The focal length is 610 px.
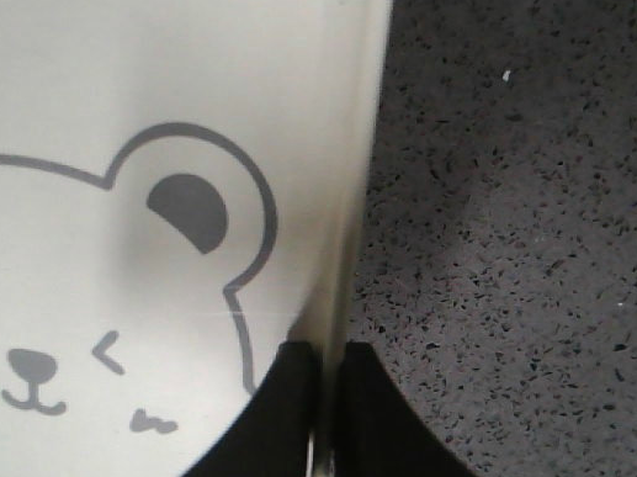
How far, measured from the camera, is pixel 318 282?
12.5 centimetres

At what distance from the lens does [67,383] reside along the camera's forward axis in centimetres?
13.9

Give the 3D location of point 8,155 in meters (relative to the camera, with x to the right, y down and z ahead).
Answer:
(-0.065, -0.017, 0.128)

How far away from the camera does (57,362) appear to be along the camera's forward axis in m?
0.138

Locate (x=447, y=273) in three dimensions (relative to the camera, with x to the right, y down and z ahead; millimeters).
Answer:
(43, 12, 203)

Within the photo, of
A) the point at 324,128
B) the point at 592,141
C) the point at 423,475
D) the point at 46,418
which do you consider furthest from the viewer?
the point at 592,141

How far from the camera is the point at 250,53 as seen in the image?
11.8cm

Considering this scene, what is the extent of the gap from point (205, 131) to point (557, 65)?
123mm

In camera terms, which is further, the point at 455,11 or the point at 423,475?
the point at 455,11

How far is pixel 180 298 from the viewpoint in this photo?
0.424ft

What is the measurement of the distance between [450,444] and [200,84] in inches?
5.94

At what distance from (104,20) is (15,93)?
0.024m

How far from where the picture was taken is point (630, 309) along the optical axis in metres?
0.194

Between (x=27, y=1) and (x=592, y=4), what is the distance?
0.516 feet

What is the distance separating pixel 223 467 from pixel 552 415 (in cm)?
16.1

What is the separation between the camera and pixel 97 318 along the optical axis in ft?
0.438

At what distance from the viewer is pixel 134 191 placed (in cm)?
12.6

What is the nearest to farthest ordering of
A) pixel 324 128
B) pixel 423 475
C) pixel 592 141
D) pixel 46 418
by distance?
pixel 423 475
pixel 324 128
pixel 46 418
pixel 592 141

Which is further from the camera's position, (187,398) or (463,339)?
(463,339)

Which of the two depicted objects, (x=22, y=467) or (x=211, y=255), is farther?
(x=22, y=467)

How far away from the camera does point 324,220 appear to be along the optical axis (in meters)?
0.123

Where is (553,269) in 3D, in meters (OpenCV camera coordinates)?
(0.076, 0.010, 0.196)

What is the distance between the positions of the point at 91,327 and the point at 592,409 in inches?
6.28
